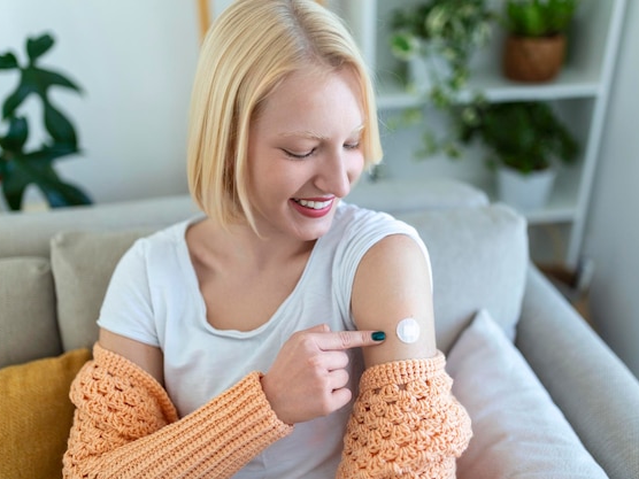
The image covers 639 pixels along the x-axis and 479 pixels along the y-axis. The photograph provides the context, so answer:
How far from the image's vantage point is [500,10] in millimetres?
1958

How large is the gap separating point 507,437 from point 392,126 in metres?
1.14

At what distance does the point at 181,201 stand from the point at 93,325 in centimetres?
42

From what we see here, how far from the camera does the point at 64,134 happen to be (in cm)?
162

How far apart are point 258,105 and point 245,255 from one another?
0.30 meters

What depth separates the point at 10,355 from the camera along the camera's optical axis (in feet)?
3.96

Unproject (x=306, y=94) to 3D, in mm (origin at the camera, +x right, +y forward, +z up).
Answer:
(-18, 822, 200)

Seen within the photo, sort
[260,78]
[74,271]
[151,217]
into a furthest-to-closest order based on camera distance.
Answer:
[151,217] → [74,271] → [260,78]

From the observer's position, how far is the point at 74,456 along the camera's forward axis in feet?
3.07

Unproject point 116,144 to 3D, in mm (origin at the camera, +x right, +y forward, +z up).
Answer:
(-664, 1951, 313)

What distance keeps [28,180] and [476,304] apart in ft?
4.00

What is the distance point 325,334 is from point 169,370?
1.04 feet

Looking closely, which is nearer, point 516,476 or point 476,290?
point 516,476

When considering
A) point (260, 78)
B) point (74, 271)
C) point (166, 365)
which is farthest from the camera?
point (74, 271)

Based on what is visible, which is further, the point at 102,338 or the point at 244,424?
the point at 102,338

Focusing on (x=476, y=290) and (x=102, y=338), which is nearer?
(x=102, y=338)

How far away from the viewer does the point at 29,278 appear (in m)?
1.25

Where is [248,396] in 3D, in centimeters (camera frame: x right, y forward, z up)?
(-10, 86, -23)

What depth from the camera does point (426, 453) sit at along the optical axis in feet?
2.69

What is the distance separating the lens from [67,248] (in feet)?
4.15

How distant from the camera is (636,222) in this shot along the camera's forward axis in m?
1.78

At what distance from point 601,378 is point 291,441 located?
60cm

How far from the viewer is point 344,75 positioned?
0.85 m
